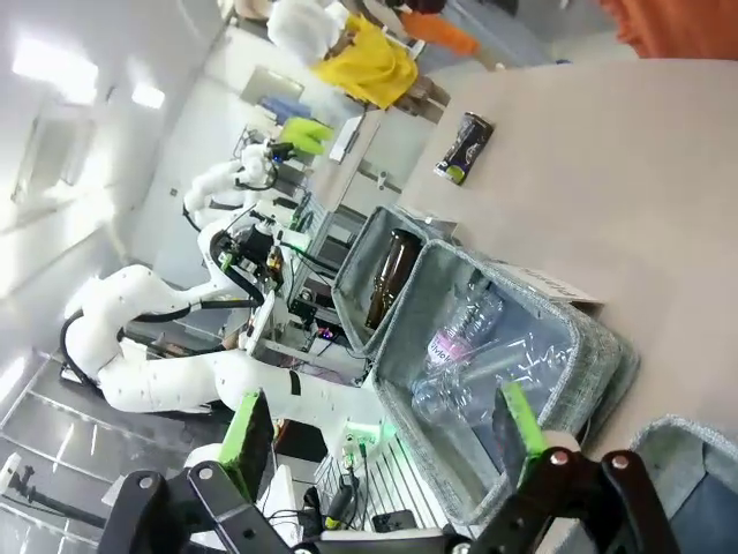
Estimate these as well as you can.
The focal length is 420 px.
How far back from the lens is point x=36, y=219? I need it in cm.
The camera is 223 cm from point x=36, y=219.
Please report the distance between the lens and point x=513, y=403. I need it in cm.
Looks like 12 cm.
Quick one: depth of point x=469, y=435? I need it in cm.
48 cm.
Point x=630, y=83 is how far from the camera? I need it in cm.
I'd estimate 42 cm.
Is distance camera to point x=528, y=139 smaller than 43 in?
Yes
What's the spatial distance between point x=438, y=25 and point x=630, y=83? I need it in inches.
They're about 75 in apart.
